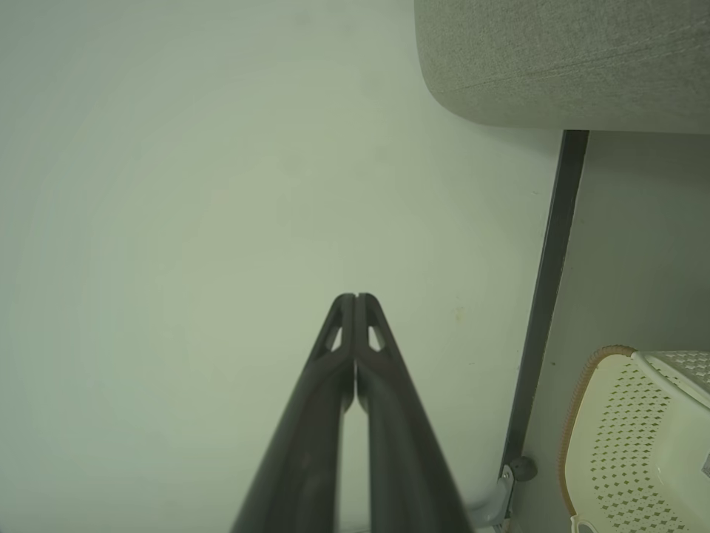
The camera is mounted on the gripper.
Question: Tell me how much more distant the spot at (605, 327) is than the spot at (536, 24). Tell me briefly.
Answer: 372 mm farther.

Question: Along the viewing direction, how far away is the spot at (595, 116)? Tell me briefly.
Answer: 267 mm, roughly.

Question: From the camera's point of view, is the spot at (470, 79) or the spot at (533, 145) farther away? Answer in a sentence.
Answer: The spot at (533, 145) is the farther one.

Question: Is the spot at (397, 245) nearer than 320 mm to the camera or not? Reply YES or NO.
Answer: NO

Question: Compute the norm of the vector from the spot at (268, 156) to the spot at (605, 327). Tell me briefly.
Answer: Just about 632 mm.

